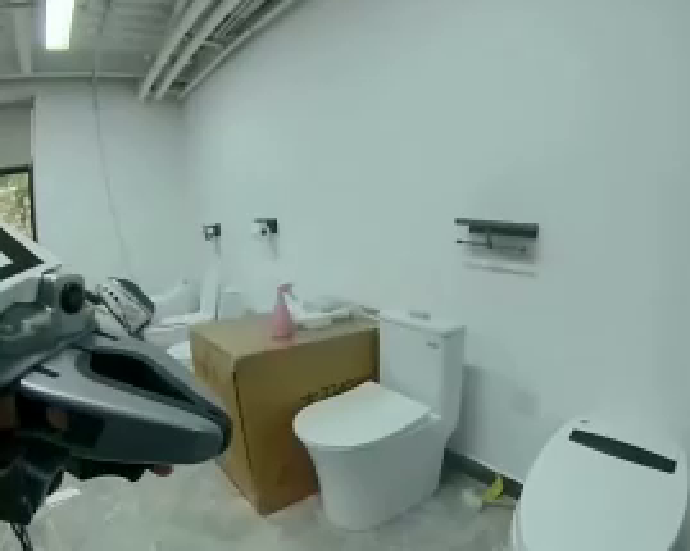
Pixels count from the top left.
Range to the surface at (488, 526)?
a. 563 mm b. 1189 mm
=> b. 1189 mm
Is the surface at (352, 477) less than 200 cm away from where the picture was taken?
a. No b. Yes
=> b. Yes
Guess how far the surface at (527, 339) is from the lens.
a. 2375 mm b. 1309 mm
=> b. 1309 mm
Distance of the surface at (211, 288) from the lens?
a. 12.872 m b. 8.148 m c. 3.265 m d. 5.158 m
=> c. 3.265 m
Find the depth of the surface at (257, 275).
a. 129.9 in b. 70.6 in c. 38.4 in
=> a. 129.9 in
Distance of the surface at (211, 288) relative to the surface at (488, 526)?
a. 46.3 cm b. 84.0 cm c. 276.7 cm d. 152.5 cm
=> c. 276.7 cm
